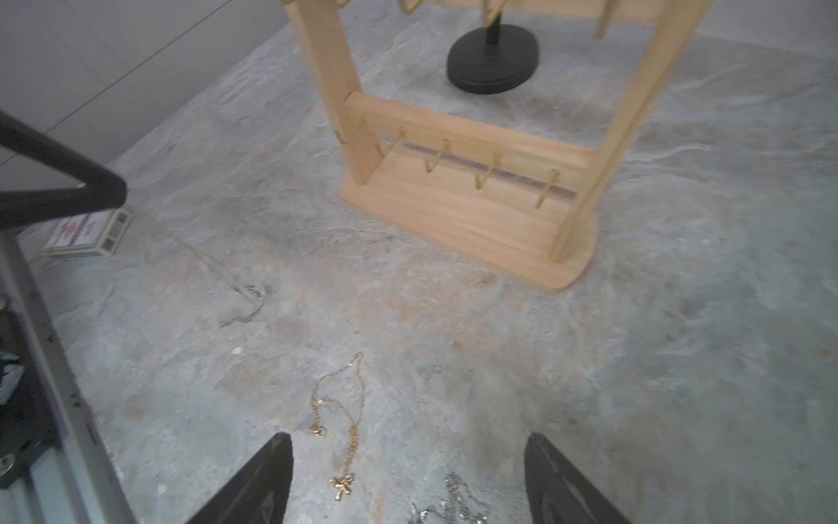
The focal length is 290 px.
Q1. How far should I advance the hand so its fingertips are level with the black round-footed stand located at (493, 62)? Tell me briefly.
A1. The black round-footed stand: 15.3 inches.

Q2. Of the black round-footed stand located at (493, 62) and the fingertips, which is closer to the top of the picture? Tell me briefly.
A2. The black round-footed stand located at (493, 62) is closer to the top edge than the fingertips.

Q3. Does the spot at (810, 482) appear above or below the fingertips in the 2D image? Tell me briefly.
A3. The spot at (810, 482) appears below the fingertips in the 2D image.

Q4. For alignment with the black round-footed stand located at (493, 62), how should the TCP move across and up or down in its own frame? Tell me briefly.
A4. You'd move 4.2 inches right and 5.9 inches up.

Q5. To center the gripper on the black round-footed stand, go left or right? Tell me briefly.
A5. That's right.

